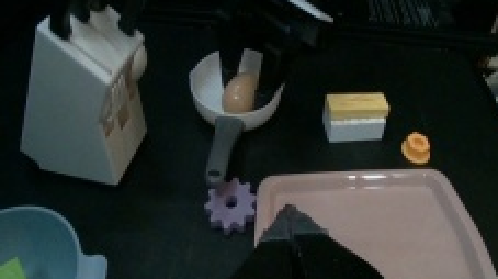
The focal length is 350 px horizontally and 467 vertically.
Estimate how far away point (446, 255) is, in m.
0.326
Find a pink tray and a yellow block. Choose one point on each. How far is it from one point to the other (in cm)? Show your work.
Pink tray: at (385, 242), depth ≈ 33.3 cm
Yellow block: at (358, 113), depth ≈ 40.1 cm
Difference across the image ≈ 10.4 cm
Depth difference = 40.1 − 33.3 = 6.8 cm
Distance = √(difference across the image² + depth difference²) = √(10.4² + 6.8²) = 12.4 cm
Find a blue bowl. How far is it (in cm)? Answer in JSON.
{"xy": [40, 275], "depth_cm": 28.5}
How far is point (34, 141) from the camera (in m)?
0.340
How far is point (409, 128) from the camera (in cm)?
43.3
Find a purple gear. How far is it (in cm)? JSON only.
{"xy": [235, 205], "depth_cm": 35.0}
